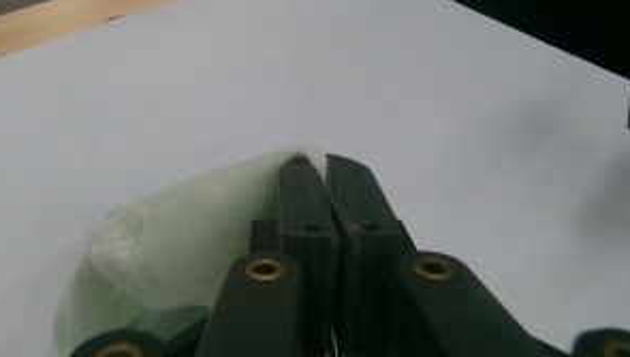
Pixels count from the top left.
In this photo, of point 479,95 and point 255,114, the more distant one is point 479,95.
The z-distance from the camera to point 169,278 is 5 in.
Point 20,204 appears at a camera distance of 9 in.
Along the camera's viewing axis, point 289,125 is 12 in out.
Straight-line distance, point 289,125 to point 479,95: 6 in.
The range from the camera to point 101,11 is 16 in.
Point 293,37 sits 15 in from the camera.
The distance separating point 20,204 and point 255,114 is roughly 6 in.
